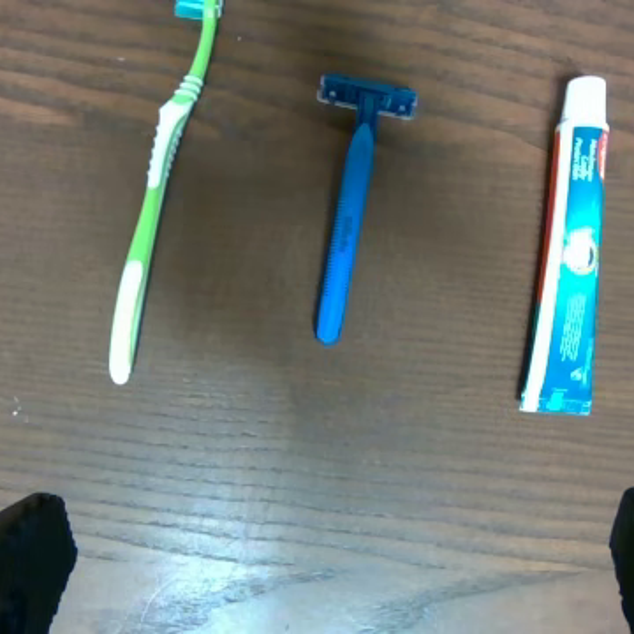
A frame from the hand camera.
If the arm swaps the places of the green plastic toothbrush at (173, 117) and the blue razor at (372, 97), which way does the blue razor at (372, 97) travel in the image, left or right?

Left

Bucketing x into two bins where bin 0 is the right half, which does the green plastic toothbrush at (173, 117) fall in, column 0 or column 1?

Column 1

